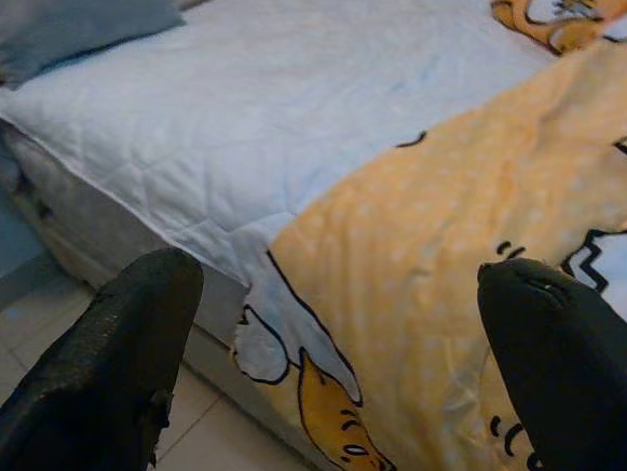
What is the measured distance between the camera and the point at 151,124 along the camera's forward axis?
0.666 m

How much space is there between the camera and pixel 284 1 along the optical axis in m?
1.067

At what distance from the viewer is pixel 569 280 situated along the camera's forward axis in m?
0.080

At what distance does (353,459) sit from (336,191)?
29.8cm

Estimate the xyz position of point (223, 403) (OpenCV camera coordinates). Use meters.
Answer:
(-0.189, 0.356, 0.926)

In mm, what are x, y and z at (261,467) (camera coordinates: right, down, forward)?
(-97, 436, 821)

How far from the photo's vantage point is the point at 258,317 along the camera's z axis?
50.1cm

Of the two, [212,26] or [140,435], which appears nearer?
[140,435]

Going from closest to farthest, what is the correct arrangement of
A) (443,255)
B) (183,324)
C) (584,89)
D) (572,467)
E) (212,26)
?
1. (572,467)
2. (183,324)
3. (443,255)
4. (584,89)
5. (212,26)

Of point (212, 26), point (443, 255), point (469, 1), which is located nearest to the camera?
point (443, 255)

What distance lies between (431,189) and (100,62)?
0.792m

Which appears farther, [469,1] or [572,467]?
[469,1]

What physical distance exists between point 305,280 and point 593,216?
250 mm

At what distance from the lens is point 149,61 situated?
33.86 inches

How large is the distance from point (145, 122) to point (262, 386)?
0.430 metres

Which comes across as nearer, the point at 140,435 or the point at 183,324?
the point at 140,435

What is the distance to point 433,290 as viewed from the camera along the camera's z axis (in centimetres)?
35.4

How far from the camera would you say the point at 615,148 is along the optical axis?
0.378m

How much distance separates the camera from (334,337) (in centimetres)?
42.6

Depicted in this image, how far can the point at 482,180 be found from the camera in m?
0.402

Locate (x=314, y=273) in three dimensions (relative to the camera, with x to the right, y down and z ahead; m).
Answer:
(0.001, 0.038, 0.434)

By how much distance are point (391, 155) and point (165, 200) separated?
300 mm

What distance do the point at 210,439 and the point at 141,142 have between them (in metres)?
0.592
